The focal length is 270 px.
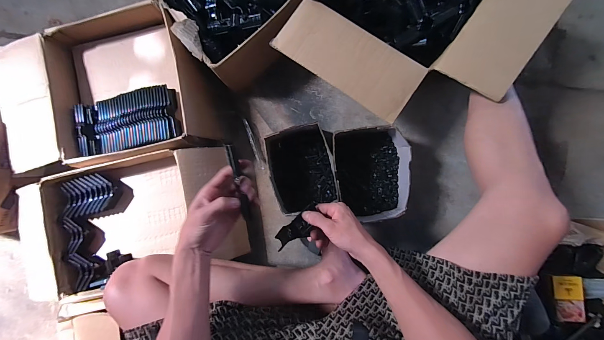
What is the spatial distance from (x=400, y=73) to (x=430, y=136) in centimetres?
22.3

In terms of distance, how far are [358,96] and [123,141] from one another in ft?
1.739

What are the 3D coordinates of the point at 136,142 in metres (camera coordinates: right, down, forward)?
(-0.372, -0.063, 0.599)

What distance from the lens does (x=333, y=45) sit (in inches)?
21.69

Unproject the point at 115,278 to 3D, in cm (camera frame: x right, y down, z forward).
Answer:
(-33.1, 19.2, 47.1)

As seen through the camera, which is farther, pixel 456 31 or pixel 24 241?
pixel 24 241

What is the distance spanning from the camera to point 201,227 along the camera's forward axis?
38.5cm

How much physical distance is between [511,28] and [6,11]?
4.210 feet

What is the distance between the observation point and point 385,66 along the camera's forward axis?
0.538m

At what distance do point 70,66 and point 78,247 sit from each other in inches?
16.97

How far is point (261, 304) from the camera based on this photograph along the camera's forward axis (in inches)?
19.29

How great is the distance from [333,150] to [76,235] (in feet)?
2.035

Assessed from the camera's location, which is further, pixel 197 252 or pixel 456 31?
pixel 456 31

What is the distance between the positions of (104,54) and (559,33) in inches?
43.43

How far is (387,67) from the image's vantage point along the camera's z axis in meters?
0.538

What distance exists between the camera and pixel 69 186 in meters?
0.610

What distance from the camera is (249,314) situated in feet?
1.556

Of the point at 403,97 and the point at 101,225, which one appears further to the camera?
the point at 101,225

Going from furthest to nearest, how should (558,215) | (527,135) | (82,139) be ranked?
(82,139), (527,135), (558,215)

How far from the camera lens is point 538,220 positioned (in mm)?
396

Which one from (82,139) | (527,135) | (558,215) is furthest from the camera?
(82,139)

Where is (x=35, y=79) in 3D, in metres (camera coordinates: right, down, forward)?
(-0.627, -0.212, 0.626)

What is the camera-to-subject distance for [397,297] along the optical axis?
406mm
